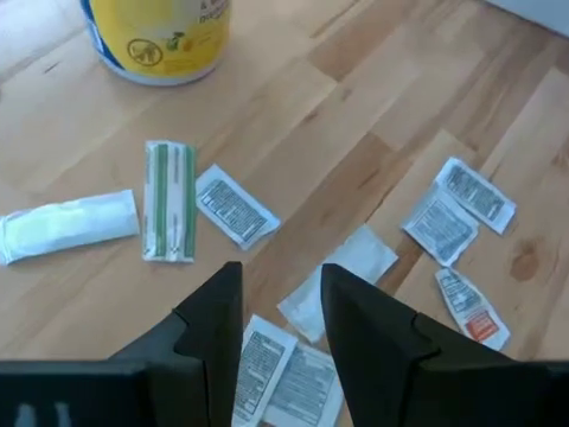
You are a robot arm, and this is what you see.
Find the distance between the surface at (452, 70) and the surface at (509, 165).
10.0 cm
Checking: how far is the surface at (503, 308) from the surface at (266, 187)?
18.9 cm
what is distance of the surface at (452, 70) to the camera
35.9 cm
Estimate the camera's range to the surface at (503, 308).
28.3 cm
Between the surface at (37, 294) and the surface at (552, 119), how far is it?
43.6 cm
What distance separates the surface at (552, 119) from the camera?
36.1 cm
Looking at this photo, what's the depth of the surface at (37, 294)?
22.3 cm
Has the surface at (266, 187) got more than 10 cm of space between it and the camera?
yes
